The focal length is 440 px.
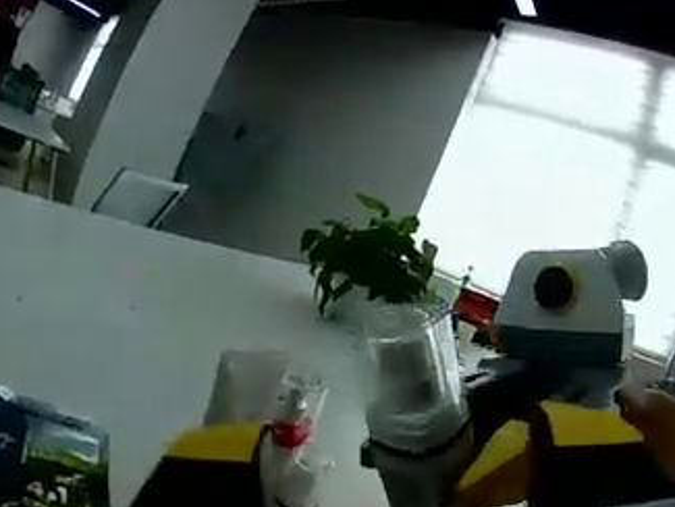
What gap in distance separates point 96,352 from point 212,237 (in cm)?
313.4

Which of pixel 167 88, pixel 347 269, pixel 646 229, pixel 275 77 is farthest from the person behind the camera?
pixel 275 77

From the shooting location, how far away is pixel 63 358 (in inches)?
16.57

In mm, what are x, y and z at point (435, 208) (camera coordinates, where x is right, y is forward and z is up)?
(611, 2696, 279)

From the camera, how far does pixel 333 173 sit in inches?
120.16

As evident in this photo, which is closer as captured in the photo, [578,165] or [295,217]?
[578,165]

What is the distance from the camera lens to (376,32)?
10.151 feet

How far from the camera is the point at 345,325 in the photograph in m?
1.142

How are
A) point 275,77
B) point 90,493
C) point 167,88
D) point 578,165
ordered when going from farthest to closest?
point 275,77
point 167,88
point 578,165
point 90,493

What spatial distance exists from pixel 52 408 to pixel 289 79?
345.0 centimetres

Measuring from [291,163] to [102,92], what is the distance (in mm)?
1505

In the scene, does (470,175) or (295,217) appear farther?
(295,217)

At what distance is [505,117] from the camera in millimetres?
2524

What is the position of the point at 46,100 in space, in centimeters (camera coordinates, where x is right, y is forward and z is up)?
(-353.7, 414.0, 165.8)

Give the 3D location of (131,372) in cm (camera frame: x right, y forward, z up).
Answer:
(-25.1, 47.6, -14.7)

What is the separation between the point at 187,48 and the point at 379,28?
147.9 centimetres

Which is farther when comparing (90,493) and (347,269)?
(347,269)

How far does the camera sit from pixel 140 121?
2.670 meters

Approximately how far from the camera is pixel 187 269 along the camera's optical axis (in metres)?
1.024

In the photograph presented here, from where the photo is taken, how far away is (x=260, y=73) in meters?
3.582

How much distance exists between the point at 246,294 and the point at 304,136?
94.21 inches

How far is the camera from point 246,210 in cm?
337.8

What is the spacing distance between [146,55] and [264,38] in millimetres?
1507
